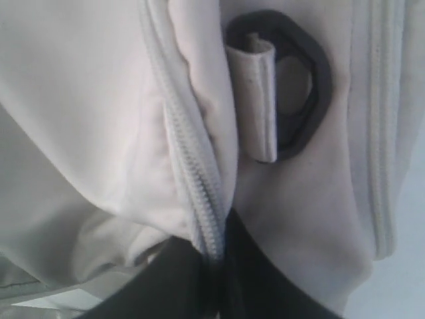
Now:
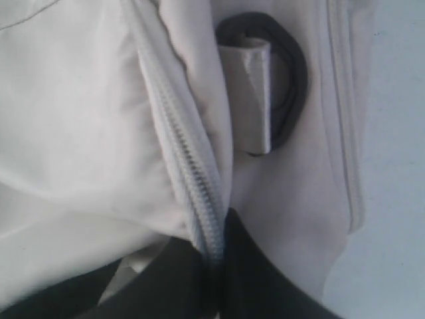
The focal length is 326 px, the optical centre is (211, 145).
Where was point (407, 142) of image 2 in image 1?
out of view
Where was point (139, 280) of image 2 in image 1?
on the gripper
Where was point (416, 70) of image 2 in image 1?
out of view
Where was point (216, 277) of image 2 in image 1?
on the gripper
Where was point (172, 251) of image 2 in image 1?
on the gripper
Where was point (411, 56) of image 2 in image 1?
out of view
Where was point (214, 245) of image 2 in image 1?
moved
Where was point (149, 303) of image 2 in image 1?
on the gripper
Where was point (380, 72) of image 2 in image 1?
out of view
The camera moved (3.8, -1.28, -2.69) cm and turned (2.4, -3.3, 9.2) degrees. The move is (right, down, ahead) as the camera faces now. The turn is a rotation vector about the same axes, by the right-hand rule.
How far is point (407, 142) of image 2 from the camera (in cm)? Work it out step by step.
Match in image 1: out of view, so can't triangulate
Depth: about 28.7 cm
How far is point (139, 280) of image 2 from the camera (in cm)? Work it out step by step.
Match in image 1: it moves with the camera, so can't triangulate
Depth: about 7.2 cm
